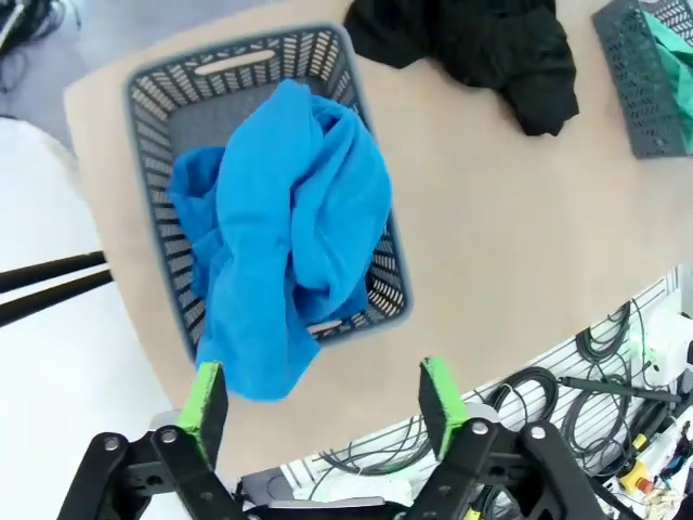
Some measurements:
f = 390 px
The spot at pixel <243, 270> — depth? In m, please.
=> about 0.264 metres
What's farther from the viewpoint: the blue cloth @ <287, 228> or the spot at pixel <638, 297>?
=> the spot at pixel <638, 297>
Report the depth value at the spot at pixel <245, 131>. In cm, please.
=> about 27.2 centimetres
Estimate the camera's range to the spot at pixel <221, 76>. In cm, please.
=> about 37.8 centimetres
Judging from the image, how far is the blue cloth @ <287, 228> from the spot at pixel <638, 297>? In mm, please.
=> about 884 millimetres
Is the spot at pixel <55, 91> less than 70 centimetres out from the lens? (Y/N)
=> N
